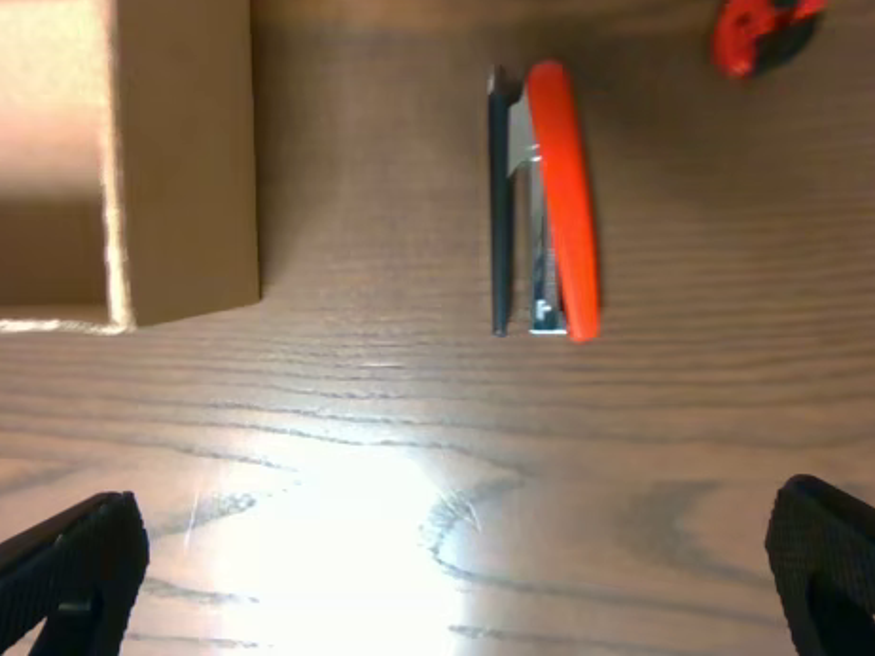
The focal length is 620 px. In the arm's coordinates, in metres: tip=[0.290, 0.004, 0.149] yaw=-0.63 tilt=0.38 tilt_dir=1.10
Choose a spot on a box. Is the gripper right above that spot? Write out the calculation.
Box: pixel (48, 156)
Spot straight below the gripper: (462, 377)
Gap right in the image: about -0.177 m
Gap up in the image: about 0.091 m
Image right, in the arm's axes = (cos(yaw), sin(yaw)) = (cos(-0.63), sin(-0.63)) = (0.808, -0.589)
Image up, in the arm's axes = (-sin(yaw), cos(yaw)) = (0.589, 0.808)
Move = gap right * image right + gap up * image up = -0.177 * (0.808, -0.589) + 0.091 * (0.589, 0.808) = (-0.089, 0.178) m
Goal = tip + move = (0.290, 0.004) + (-0.089, 0.178) = (0.201, 0.182) m
Distance to move = sqrt((-0.089)^2 + 0.178^2) = 0.199 m
Lined up (within 0.02 m)? 0.199 >= 0.02, so no
